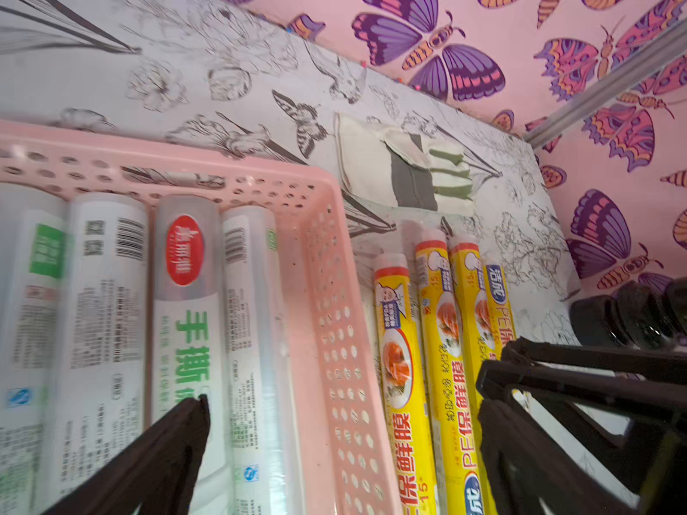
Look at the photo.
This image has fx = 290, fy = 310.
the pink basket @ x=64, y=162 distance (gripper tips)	219 millimetres
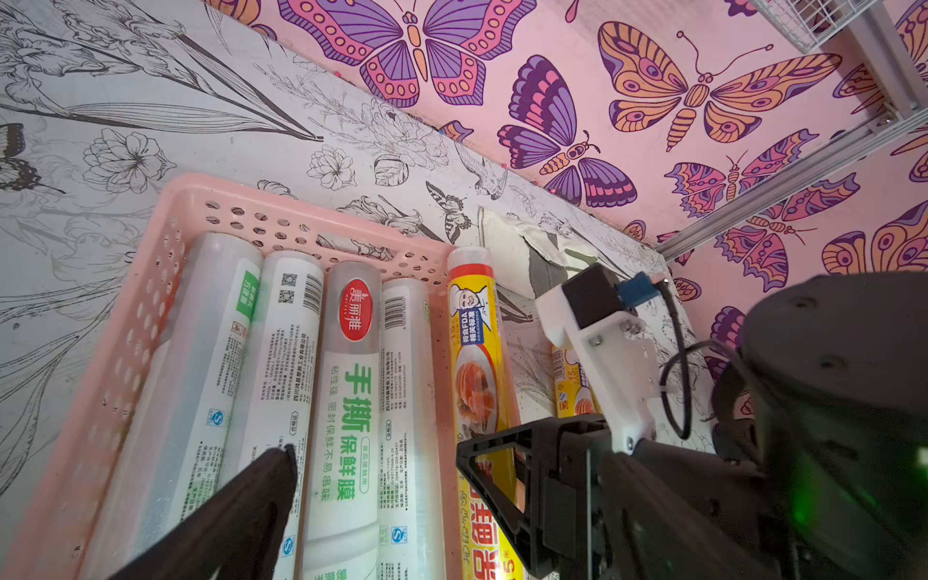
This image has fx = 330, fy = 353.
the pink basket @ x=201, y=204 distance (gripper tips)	231 millimetres
